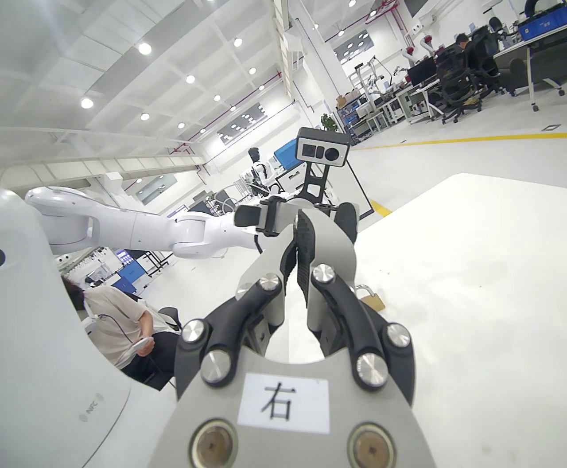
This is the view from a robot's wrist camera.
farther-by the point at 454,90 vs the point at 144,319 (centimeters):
206
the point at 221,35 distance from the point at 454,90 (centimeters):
401
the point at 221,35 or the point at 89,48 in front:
point at 89,48
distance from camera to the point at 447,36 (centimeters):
411
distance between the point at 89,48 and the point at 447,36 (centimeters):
643
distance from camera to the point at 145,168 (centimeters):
542
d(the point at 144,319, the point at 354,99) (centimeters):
579
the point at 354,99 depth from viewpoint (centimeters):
502
